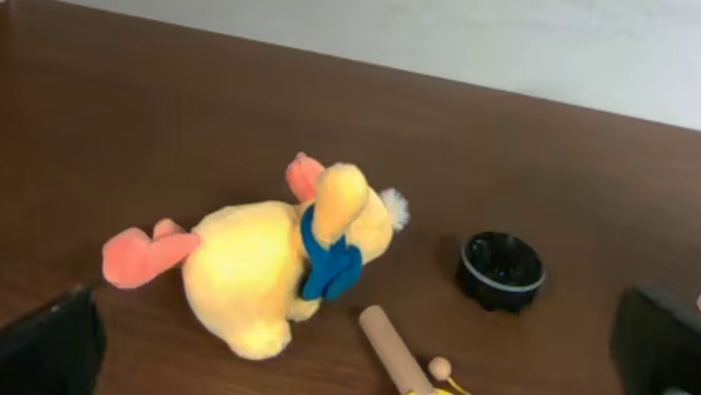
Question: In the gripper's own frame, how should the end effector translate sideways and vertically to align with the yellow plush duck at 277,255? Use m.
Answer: Shift 0.042 m to the left and 0.103 m down.

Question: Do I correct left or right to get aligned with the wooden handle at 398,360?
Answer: The answer is right.

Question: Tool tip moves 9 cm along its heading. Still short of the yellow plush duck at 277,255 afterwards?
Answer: Yes

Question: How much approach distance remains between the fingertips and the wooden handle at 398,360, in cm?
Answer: Estimated 12.4 cm.

